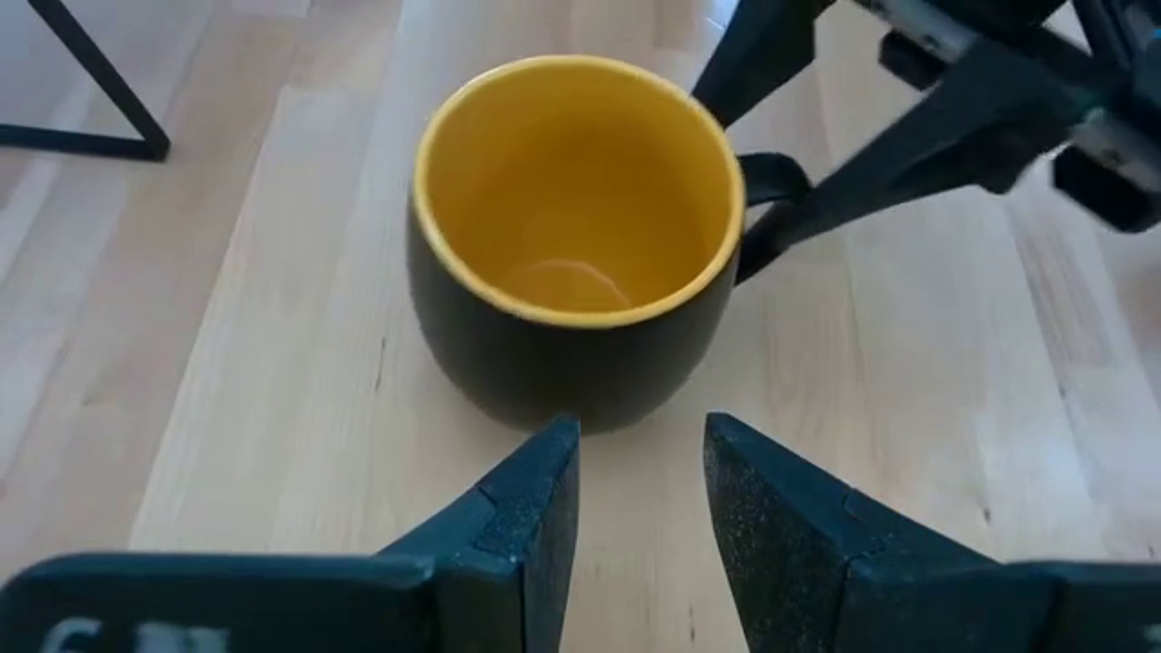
Give me the width of the mug, please. Use cm. Round it. Just the number.
Answer: 9
